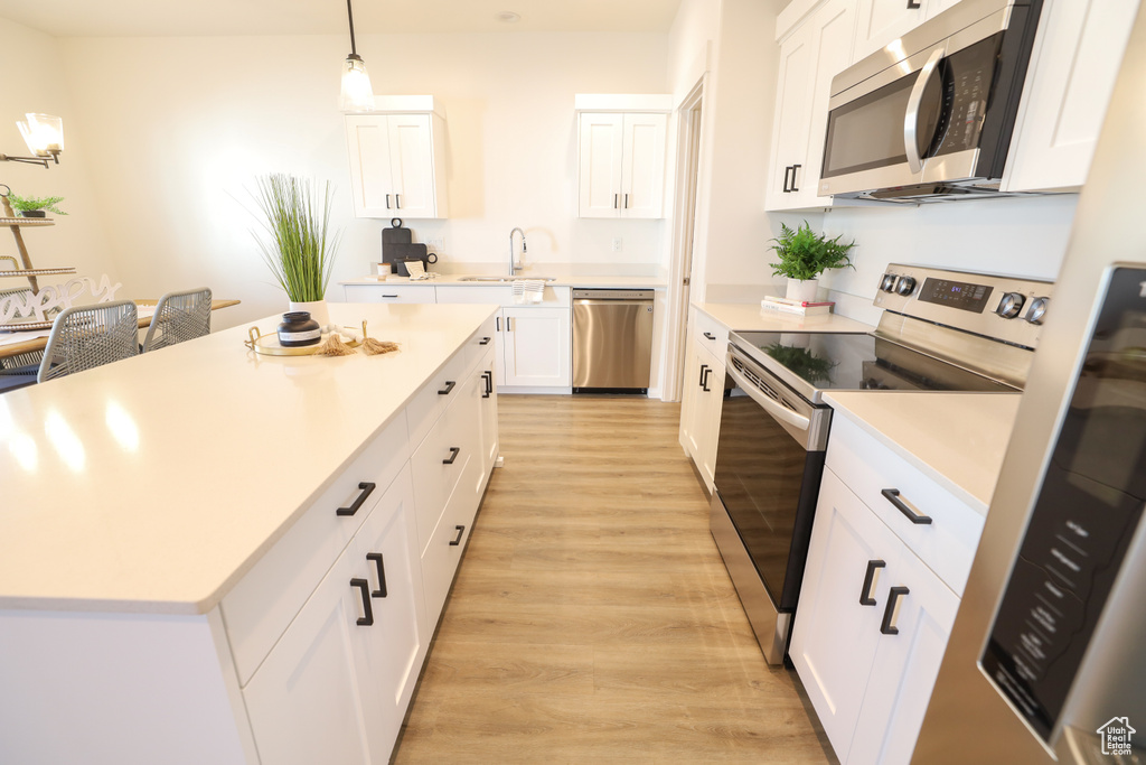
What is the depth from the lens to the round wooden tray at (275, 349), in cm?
162.7
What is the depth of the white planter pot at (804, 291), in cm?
227.3
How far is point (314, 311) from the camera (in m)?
1.83
